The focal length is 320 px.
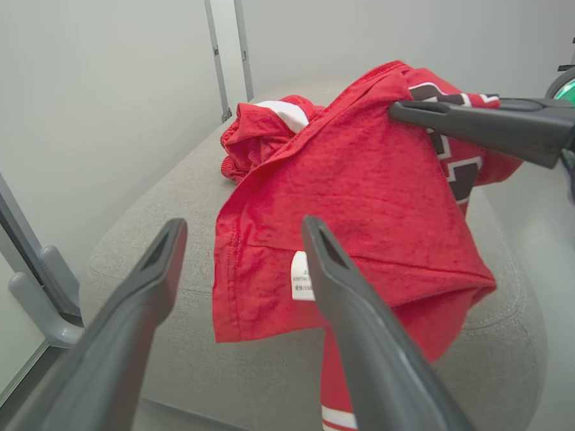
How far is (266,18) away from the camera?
1.232 metres

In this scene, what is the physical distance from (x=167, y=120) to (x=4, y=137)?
0.551 m

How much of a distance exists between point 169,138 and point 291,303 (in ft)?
3.202

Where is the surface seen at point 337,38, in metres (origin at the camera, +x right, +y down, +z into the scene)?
(0.193, -0.687, 1.204)

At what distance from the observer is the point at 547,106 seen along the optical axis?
162 millimetres

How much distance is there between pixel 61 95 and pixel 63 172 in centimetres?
16.5

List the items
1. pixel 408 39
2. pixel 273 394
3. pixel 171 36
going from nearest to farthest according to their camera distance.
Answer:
pixel 273 394 → pixel 171 36 → pixel 408 39

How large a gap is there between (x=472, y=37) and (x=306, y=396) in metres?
1.268

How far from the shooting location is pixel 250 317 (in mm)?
197

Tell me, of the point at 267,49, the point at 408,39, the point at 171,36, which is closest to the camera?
the point at 171,36

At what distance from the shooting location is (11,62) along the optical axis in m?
0.490

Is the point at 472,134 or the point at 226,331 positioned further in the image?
the point at 226,331

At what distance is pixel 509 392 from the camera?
0.289m

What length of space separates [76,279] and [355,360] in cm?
78.0

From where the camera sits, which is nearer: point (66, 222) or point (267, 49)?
point (66, 222)

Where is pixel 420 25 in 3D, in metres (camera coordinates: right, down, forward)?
(0.467, -0.671, 1.120)

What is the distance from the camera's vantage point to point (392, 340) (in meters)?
0.062

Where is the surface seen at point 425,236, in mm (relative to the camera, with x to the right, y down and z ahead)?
(71, 11, 171)

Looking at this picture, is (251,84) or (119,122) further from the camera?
(251,84)

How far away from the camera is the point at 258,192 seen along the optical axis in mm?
207

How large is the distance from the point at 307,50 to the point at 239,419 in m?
1.276

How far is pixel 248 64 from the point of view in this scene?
136.5cm

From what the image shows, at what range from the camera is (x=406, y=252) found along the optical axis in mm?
171
